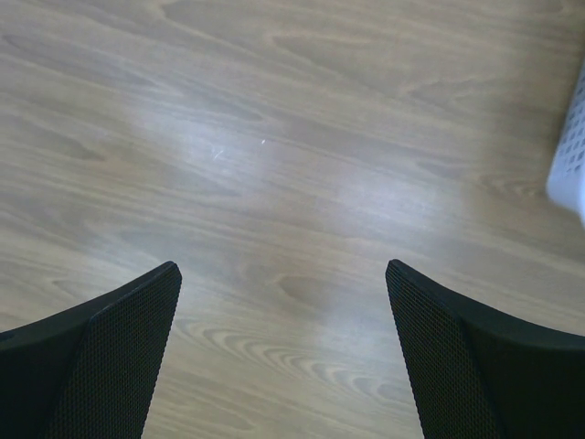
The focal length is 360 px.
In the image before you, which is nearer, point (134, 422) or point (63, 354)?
point (63, 354)

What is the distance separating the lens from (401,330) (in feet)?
0.43

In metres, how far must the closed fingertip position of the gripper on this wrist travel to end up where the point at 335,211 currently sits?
0.19

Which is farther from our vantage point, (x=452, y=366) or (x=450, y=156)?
(x=450, y=156)

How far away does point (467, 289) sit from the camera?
1.087 ft

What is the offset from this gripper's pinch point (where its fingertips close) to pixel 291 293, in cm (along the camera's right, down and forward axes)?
(0.2, 4.7, 19.0)

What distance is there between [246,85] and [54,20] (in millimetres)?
192

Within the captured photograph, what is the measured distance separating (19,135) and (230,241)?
0.750ft

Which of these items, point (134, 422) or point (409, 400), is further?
point (409, 400)

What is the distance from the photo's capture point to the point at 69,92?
33.9cm

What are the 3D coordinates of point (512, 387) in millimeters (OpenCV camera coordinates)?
(39, 30, 64)

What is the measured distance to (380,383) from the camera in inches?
13.39

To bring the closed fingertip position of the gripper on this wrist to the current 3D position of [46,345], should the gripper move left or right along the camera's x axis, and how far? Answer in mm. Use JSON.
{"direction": "left", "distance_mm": 44}

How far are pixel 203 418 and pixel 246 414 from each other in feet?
0.14

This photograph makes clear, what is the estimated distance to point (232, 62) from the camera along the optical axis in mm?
330

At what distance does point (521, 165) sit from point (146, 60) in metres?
0.36

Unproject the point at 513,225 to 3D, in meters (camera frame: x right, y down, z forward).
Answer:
(0.200, 0.003, 0.327)

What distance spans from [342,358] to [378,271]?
90 mm

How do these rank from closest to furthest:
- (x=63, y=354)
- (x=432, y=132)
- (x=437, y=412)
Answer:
(x=63, y=354)
(x=437, y=412)
(x=432, y=132)

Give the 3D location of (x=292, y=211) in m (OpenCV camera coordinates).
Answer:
(-0.001, -0.010, 0.335)

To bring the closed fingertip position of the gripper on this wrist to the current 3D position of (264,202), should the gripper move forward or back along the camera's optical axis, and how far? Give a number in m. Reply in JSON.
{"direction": "forward", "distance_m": 0.187}

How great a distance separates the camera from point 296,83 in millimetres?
329

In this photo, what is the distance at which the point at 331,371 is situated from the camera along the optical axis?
34.1 cm

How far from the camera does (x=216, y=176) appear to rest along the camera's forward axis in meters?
0.34

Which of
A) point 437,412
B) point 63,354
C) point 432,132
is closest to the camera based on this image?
point 63,354

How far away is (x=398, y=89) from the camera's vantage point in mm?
325

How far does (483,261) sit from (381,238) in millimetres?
96
